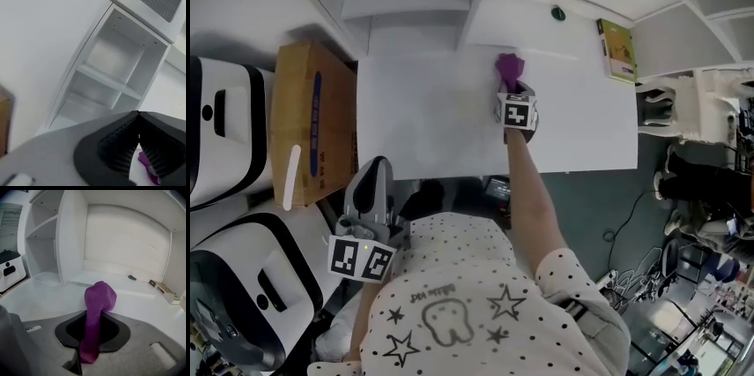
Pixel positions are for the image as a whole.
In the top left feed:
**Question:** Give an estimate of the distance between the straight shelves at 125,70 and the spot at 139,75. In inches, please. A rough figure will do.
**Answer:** 5 in

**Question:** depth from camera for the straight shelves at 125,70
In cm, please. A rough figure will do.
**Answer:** 59 cm

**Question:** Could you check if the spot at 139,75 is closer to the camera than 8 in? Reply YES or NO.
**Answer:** NO

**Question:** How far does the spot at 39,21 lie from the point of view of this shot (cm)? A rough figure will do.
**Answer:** 54 cm

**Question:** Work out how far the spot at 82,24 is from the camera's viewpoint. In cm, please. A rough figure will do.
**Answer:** 52 cm

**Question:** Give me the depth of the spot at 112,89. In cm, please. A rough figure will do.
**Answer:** 62 cm

